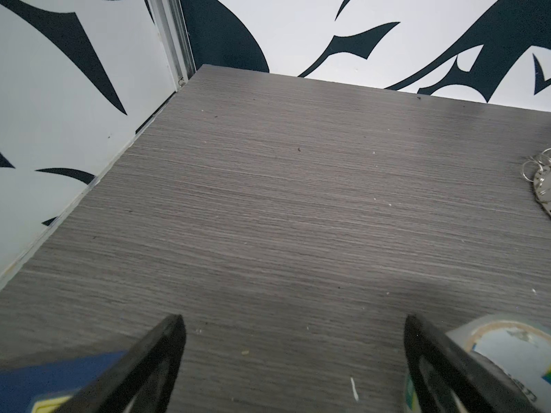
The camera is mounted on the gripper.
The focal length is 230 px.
Question: I'd like to know which is nearer the camera: point <173, 331> or point <60, 383>.
Answer: Point <173, 331>.

Question: camera to point <367, 285> distance pls
[cm] Roughly is fine. Don't use digits.
Answer: Seventeen centimetres.

Question: How far is point <62, 120> from where the picture was taken? [cm] Roughly is fine. Don't use digits.
Answer: Twenty-six centimetres.

